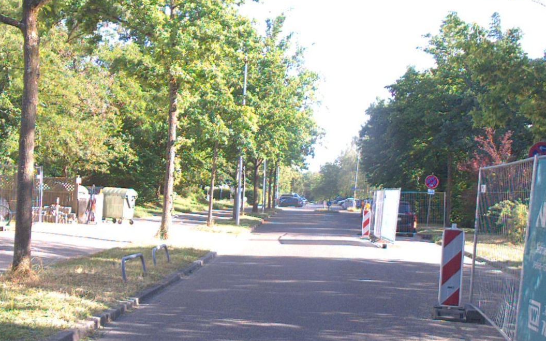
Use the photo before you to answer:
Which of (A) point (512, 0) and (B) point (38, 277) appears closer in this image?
(B) point (38, 277)

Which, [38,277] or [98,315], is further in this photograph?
[38,277]

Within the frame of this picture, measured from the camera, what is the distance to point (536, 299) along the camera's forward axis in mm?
7967

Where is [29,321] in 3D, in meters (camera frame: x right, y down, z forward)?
(-2.70, 1.59, 9.05)

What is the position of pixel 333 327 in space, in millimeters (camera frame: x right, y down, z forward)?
(726, 1823, 10217)

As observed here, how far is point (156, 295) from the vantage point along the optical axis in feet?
42.9

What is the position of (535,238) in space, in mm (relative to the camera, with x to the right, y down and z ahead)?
(2506, 623, 8215)

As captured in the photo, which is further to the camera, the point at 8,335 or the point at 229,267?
the point at 229,267

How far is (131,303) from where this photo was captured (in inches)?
449

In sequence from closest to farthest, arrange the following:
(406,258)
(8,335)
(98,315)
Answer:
1. (8,335)
2. (98,315)
3. (406,258)

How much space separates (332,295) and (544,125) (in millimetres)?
9934

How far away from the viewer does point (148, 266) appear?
1650 centimetres

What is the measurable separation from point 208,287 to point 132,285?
5.99 feet

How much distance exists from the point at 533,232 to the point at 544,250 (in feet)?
1.63

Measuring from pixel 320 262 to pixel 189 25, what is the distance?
8562mm

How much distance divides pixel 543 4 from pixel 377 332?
971cm

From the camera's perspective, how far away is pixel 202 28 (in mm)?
21824

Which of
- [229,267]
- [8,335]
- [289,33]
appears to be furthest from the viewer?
[289,33]

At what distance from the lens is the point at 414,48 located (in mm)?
50840

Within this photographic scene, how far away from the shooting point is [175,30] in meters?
23.9

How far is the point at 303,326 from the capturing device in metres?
10.2

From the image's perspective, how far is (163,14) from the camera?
2259cm

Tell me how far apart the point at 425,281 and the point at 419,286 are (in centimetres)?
122
